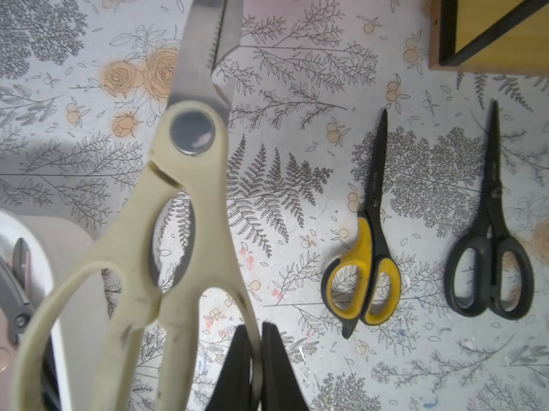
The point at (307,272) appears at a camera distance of twenty-one centimetres.
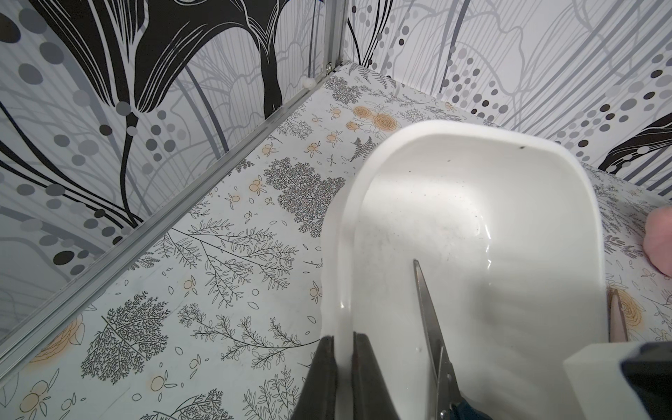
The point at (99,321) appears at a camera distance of twenty centimetres.
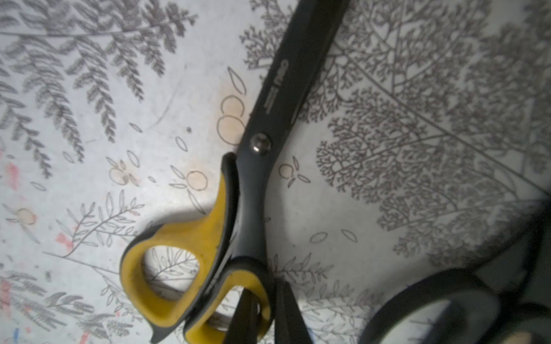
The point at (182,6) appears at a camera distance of seven centimetres.
